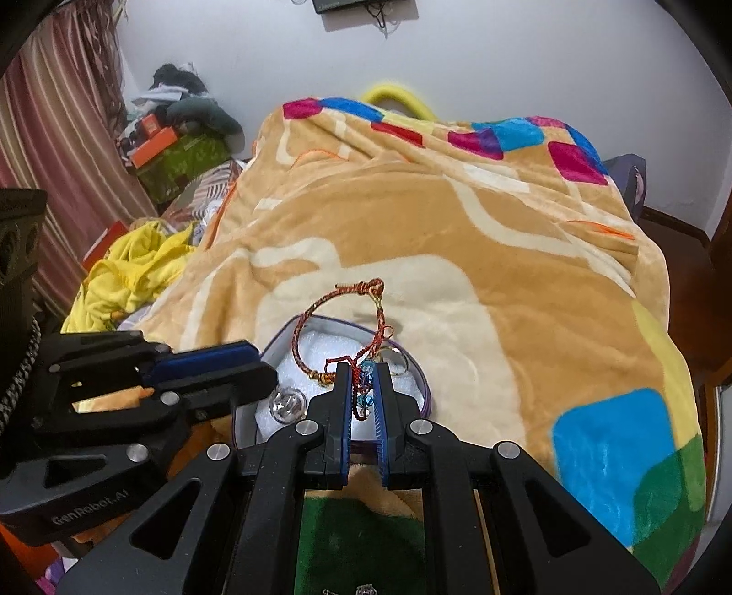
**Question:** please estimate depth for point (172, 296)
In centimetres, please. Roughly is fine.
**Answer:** 28

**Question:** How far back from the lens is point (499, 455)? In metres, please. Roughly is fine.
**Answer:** 0.06

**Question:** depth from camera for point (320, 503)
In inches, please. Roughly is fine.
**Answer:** 5

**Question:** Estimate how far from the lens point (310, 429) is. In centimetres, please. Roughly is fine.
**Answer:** 8

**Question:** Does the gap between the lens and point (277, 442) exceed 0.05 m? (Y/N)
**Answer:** Y

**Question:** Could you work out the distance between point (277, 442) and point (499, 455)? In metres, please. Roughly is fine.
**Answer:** 0.06

